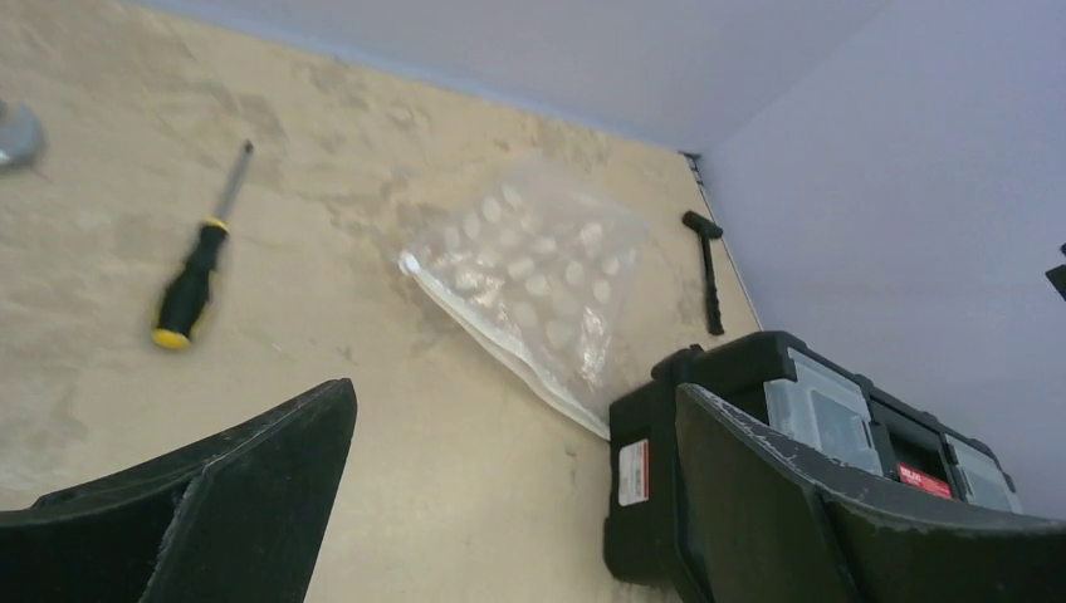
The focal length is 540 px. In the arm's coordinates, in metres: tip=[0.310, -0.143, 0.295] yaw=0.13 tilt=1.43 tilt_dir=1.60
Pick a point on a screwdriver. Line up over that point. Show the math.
Screwdriver: pixel (195, 283)
Where the gripper would land: (270, 535)
Gap right in the image ≈ -0.092 m
Gap up in the image ≈ 0.150 m
Image right, in the arm's axes = (cos(yaw), sin(yaw)) = (cos(0.13), sin(0.13)) = (0.992, 0.130)
Image up, in the arm's axes = (-sin(yaw), cos(yaw)) = (-0.130, 0.992)
Move = gap right × image right + gap up × image up = -0.092 × (0.992, 0.130) + 0.150 × (-0.130, 0.992) = (-0.111, 0.137) m
New position = tip + move = (0.310, -0.143) + (-0.111, 0.137) = (0.199, -0.006) m
Distance to move = √((-0.111)² + 0.137²) = 0.176 m
Lined up to begin with (within 0.02 m)? 0.176 ≥ 0.02, so no
